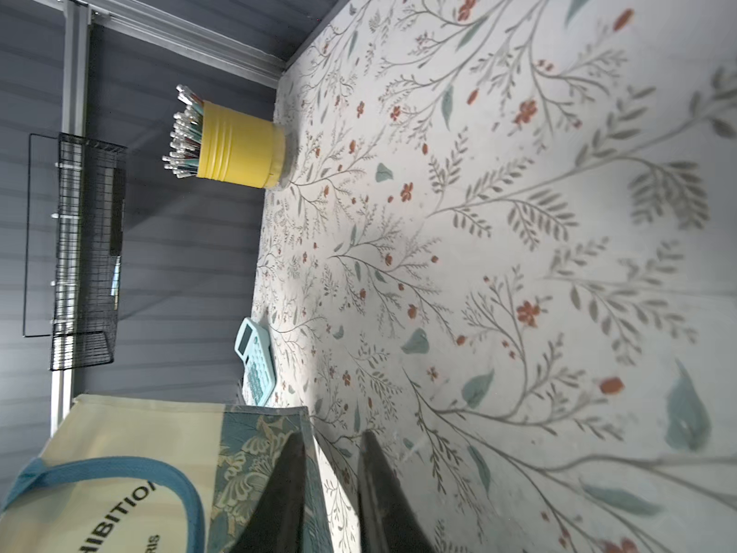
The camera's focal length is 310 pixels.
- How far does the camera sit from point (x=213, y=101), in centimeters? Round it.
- Its depth is about 64 cm.
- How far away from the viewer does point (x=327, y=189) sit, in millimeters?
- 422 mm or so.
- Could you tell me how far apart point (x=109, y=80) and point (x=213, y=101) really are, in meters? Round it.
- The distance is about 0.19 m.
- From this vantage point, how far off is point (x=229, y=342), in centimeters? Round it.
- Roughly 78 cm.
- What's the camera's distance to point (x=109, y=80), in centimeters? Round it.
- Roughly 53 cm.
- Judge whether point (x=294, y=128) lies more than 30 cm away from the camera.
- Yep
